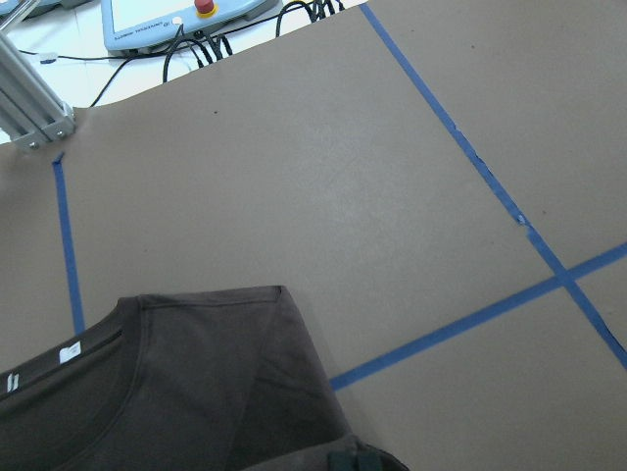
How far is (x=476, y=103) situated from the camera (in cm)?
46.3

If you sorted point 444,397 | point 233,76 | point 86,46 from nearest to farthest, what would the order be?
point 444,397
point 233,76
point 86,46

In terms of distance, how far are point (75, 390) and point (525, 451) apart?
35.5 cm

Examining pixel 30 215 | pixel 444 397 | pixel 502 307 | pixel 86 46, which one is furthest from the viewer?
pixel 86 46

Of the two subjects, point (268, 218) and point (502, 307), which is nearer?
point (502, 307)

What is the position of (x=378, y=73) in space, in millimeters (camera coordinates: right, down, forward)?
(71, -178, 503)

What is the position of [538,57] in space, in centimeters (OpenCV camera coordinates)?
(23.7, -18.7, 48.0)

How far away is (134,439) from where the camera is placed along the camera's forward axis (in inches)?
13.99

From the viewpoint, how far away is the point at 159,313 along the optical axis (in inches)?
15.93

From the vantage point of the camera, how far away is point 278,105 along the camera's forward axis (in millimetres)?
502

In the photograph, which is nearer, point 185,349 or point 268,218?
point 185,349

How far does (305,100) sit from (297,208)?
0.453 ft

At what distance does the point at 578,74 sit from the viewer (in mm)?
463

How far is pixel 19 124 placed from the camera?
485 mm

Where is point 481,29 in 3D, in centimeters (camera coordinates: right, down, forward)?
(18.8, -23.0, 51.1)

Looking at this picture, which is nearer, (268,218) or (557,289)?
(557,289)

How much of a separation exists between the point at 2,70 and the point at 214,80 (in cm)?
20.9

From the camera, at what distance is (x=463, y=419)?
0.330 m

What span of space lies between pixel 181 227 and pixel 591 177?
0.384 metres

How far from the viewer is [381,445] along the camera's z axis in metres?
0.329

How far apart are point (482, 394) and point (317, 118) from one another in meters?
0.310

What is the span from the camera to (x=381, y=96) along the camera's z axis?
48.6cm

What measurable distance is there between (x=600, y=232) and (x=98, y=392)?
44.1 centimetres
